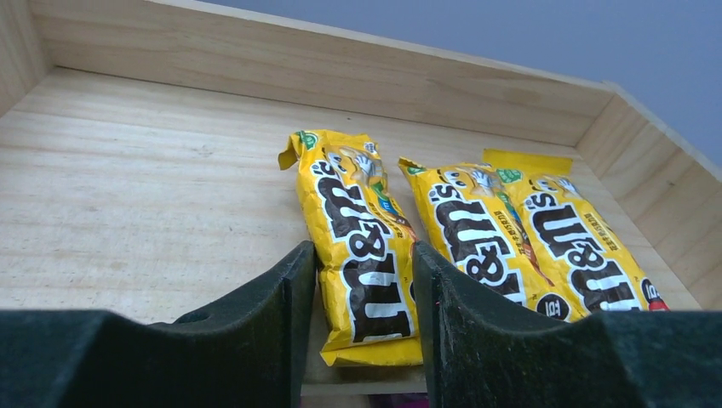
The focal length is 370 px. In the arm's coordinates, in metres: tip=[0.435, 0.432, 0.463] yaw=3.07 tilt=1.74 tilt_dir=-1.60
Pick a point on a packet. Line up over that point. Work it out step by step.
Packet: at (359, 227)
Spot straight below the gripper: (363, 247)
Offset right in the picture ~ -0.004 m
Offset up in the picture ~ 0.000 m
Picture right, in the arm's axes = (cos(yaw), sin(yaw)) = (cos(3.07), sin(3.07)) = (-0.997, 0.072)
Picture up, in the arm's axes = (-sin(yaw), cos(yaw)) = (-0.072, -0.997)
Move = offset right * picture right + offset up * picture up = -0.004 * (-0.997, 0.072) + 0.000 * (-0.072, -0.997) = (0.004, 0.000) m
New position = tip + move = (0.435, 0.432) + (0.004, 0.000) = (0.439, 0.432) m
Length of the move = sqrt(0.004**2 + 0.000**2) = 0.004 m
Lined up to begin with (within 0.02 m)? 0.004 < 0.02, so yes
